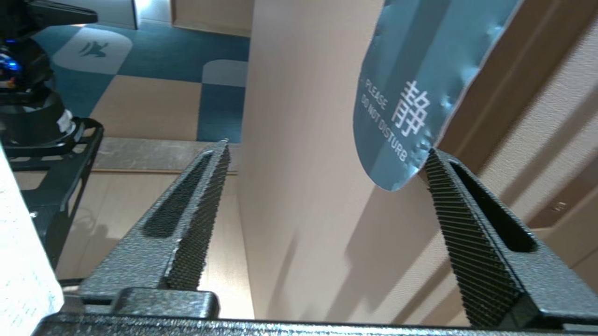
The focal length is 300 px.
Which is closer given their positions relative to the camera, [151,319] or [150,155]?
[151,319]

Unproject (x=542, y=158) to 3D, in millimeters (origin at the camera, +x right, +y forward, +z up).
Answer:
(123, 152, 6)

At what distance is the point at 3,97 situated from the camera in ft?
1.441

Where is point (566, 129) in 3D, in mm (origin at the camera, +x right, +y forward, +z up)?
(124, 139, 19)

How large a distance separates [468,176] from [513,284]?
4.4 centimetres

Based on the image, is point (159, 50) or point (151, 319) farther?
point (159, 50)

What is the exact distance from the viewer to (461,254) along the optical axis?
99mm

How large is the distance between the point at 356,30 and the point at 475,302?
0.273 m

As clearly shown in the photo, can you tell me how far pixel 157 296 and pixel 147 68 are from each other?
2.378 metres

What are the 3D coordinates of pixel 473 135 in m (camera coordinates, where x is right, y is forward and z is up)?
(0.098, 0.170, 0.020)

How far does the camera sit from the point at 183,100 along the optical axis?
1846 millimetres

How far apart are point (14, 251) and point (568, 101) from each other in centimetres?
49.5

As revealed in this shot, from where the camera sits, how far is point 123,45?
229.3 centimetres

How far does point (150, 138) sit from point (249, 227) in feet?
2.788

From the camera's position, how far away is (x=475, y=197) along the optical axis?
10.2 cm

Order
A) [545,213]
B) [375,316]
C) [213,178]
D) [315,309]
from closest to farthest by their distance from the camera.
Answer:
[213,178]
[545,213]
[375,316]
[315,309]

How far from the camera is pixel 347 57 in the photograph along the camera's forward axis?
1.044 feet

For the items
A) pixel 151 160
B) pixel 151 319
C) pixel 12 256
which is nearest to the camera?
pixel 151 319

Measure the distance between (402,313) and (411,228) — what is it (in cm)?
7.8

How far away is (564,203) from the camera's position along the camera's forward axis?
172mm

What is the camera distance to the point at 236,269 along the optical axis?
105.2cm

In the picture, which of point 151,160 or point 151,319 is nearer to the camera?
point 151,319

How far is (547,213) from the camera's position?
0.175 meters
